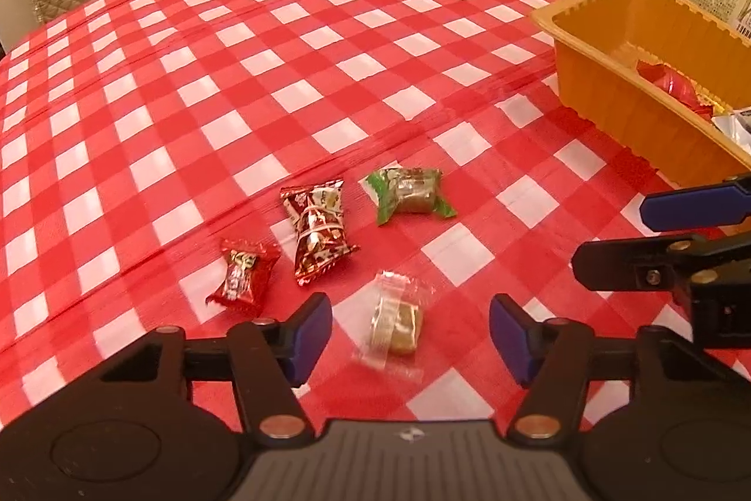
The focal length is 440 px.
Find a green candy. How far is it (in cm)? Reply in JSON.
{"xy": [410, 194], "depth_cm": 22.6}
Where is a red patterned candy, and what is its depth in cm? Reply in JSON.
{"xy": [317, 229], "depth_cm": 20.5}
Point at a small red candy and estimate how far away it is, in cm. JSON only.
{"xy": [241, 275], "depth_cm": 18.4}
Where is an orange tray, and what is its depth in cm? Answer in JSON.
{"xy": [610, 82], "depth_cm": 24.5}
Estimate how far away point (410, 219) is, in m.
0.23
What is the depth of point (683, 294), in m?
0.10
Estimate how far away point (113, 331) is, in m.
0.17
